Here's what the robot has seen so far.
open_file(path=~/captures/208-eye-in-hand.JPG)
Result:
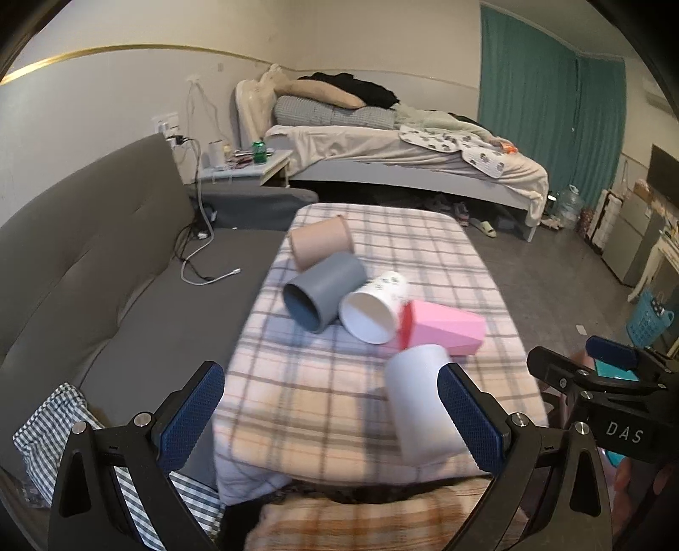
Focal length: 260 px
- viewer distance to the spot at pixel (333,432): 233 millimetres
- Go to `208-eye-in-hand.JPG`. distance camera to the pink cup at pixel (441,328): 265 millimetres
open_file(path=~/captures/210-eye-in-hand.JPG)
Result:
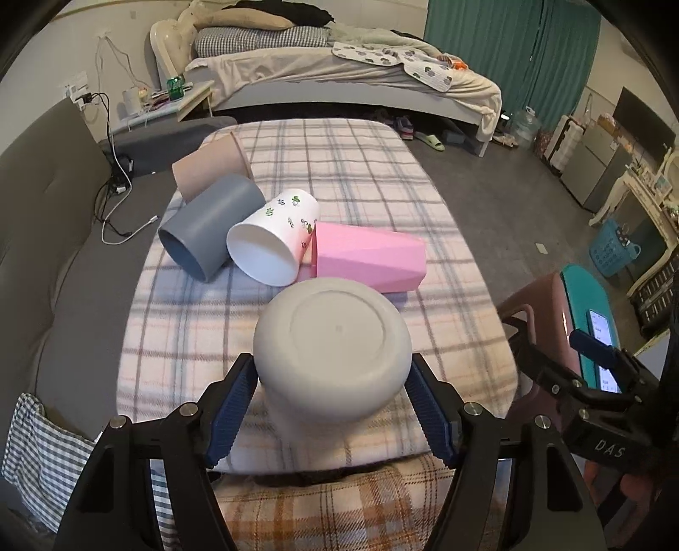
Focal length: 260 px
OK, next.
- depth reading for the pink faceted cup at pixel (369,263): 203 millimetres
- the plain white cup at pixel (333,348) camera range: 99 millimetres
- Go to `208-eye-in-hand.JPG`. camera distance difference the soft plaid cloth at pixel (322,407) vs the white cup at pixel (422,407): 65 millimetres
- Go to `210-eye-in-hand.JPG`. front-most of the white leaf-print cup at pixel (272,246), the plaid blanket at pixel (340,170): the white leaf-print cup
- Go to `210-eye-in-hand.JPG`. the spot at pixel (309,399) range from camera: 89 millimetres
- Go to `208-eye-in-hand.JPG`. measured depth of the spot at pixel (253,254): 825 millimetres
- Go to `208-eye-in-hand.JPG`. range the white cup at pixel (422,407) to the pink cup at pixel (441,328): 104 millimetres
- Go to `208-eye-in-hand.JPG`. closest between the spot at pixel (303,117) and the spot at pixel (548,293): the spot at pixel (548,293)
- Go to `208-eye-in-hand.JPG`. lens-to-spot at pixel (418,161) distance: 1392 millimetres
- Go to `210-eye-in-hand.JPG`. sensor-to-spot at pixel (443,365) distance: 212 millimetres
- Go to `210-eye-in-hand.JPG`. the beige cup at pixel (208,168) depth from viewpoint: 252 millimetres
